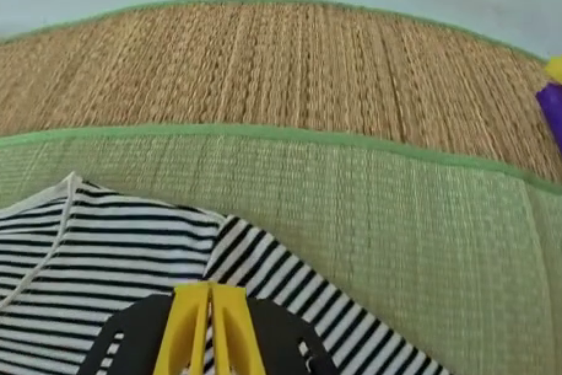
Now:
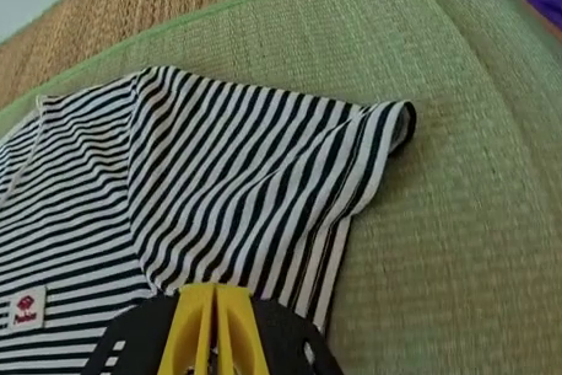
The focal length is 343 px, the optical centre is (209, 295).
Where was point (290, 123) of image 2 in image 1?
[380, 359]
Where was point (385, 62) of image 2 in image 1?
[481, 309]
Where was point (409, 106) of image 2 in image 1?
out of view
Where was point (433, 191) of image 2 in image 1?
out of view
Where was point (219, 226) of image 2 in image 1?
out of view
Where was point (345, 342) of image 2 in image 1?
out of view
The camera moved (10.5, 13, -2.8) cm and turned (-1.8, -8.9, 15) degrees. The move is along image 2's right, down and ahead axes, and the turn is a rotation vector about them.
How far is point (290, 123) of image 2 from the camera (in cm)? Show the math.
Same point in image 1: (380, 359)
Lens distortion: too large to triangulate
Depth: about 23.7 cm
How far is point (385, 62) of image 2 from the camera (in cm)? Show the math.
Same point in image 1: (481, 309)
Lens distortion: too large to triangulate
Depth: about 21.8 cm
